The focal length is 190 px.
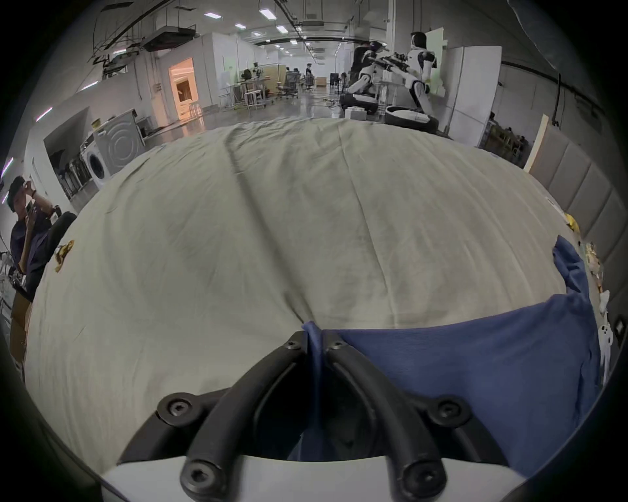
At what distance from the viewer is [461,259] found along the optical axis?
15.7cm

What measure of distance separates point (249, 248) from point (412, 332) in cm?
15.1

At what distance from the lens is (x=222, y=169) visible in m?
0.271

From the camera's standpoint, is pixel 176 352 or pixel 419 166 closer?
pixel 176 352

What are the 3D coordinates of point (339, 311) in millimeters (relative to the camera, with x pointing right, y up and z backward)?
(18, -43, -128)

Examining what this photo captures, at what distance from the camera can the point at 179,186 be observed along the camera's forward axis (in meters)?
0.249

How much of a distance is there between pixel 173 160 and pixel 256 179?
1.043ft

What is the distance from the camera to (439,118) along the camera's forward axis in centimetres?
217.7

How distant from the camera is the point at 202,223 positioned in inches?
7.36

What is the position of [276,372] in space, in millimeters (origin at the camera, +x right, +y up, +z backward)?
(-16, -52, -68)

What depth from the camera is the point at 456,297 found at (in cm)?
13.1

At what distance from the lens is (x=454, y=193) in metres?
0.238

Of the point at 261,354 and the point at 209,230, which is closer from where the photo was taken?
the point at 261,354

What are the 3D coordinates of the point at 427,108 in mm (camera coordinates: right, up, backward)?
(1467, 1859, -1639)

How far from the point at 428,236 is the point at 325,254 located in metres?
0.116

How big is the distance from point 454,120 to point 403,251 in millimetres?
3316

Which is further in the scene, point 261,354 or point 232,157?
point 232,157

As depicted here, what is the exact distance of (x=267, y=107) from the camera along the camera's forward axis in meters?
3.488

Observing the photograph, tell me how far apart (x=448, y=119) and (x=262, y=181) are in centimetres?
345.3

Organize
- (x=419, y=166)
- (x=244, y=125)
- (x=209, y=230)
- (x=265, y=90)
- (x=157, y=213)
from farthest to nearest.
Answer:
(x=265, y=90) > (x=244, y=125) > (x=419, y=166) > (x=157, y=213) > (x=209, y=230)

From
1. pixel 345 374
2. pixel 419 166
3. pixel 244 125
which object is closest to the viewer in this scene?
pixel 345 374

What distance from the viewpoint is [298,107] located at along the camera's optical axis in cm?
323.3

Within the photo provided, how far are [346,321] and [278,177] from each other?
8.08 inches
